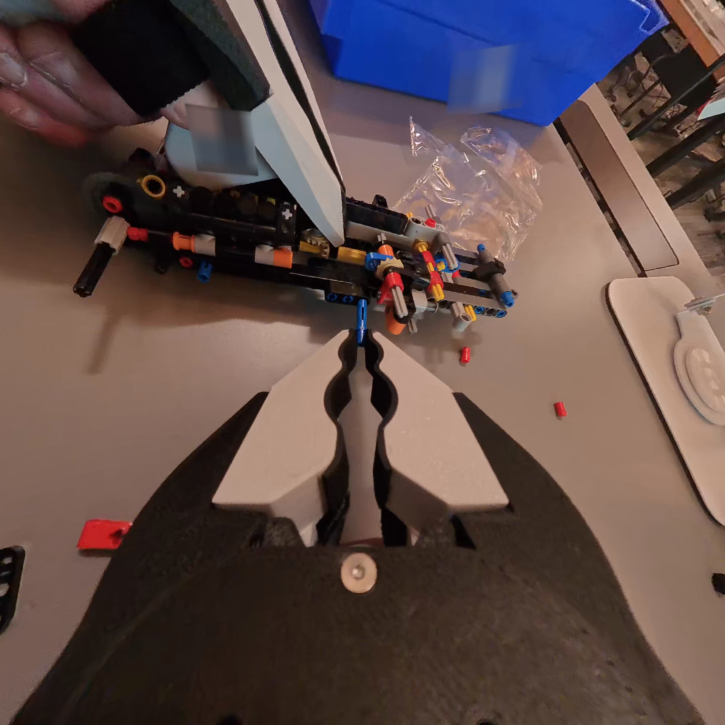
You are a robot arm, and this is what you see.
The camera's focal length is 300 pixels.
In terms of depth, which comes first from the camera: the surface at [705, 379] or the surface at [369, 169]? The surface at [369, 169].
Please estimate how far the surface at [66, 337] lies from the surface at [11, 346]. Approximately 1.6 centimetres.
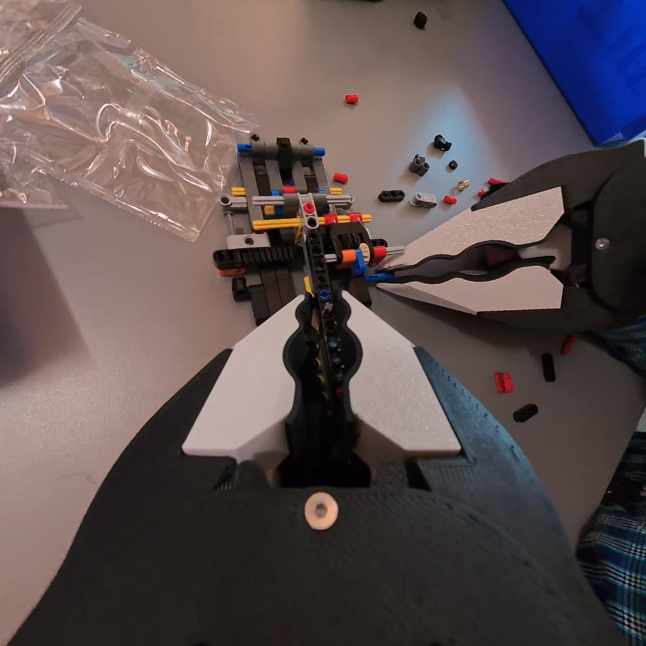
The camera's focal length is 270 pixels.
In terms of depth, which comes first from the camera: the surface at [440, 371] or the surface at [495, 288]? The surface at [440, 371].
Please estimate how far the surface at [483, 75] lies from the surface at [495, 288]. Approximately 32.8 centimetres.
